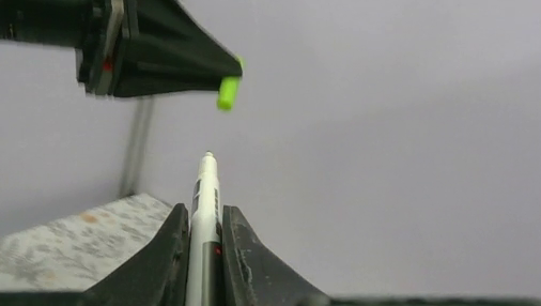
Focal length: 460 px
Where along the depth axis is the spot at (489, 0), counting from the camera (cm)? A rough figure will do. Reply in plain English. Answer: The distance from the camera to the spot at (489, 0) is 69cm.
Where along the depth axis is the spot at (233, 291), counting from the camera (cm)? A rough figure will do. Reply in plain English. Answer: The distance from the camera to the spot at (233, 291) is 8cm.
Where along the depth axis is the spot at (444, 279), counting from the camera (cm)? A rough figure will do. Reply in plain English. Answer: The distance from the camera to the spot at (444, 279) is 77cm.
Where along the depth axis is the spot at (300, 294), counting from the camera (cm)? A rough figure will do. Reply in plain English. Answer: The distance from the camera to the spot at (300, 294) is 8cm.
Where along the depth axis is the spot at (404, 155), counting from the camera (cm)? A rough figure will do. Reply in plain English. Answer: The distance from the camera to the spot at (404, 155) is 77cm.
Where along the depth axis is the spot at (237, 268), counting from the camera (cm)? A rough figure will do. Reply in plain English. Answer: The distance from the camera to the spot at (237, 268) is 9cm.
